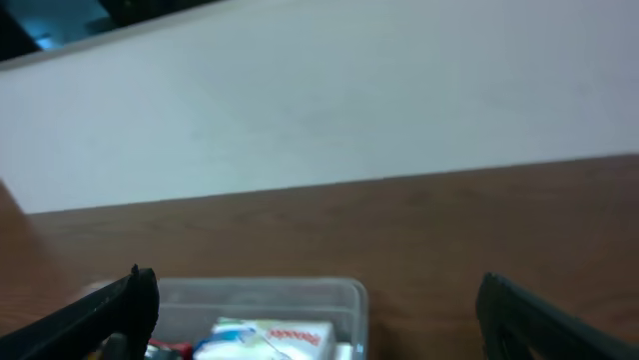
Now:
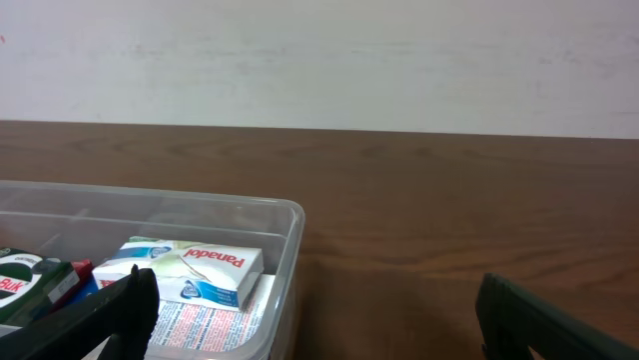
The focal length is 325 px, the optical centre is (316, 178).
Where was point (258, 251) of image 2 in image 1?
[329, 326]
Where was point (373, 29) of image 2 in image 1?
[403, 85]
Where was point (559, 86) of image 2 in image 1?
[605, 106]
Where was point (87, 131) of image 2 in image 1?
[162, 209]
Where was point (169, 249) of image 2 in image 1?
[254, 331]
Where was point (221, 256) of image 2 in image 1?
[299, 335]
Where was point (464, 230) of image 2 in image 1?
[525, 276]
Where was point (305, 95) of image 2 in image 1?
[347, 152]
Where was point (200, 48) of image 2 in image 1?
[249, 126]
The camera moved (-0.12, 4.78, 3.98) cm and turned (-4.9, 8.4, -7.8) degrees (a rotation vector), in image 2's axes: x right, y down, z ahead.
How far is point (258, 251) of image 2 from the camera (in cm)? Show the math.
Same point in image 1: (329, 326)
Lens distortion: small
Without the rotation = (329, 326) rotated by (4.9, -8.4, 7.8) degrees = (264, 292)
Parallax in y = 292 - 251 = 41 px
Pixels from centre = 292 - 178 = 114 px
Depth = (focal length · move down - pixels from centre · move ahead) / parallax = (325 · 4.78 - 114 · 3.98) / 41 = (1553.5 - 453.72) / 41 = 1099.78 / 41 = 26.8 cm
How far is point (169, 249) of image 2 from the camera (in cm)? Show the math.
Same point in image 1: (254, 331)
Lens distortion: small
Without the rotation = (254, 331) rotated by (4.9, -8.4, 7.8) degrees = (187, 291)
Parallax in y = 291 - 249 = 42 px
Pixels from centre = 291 - 178 = 113 px
Depth = (focal length · move down - pixels from centre · move ahead) / parallax = (325 · 4.78 - 113 · 3.98) / 42 = (1553.5 - 449.74) / 42 = 1103.76 / 42 = 26.3 cm
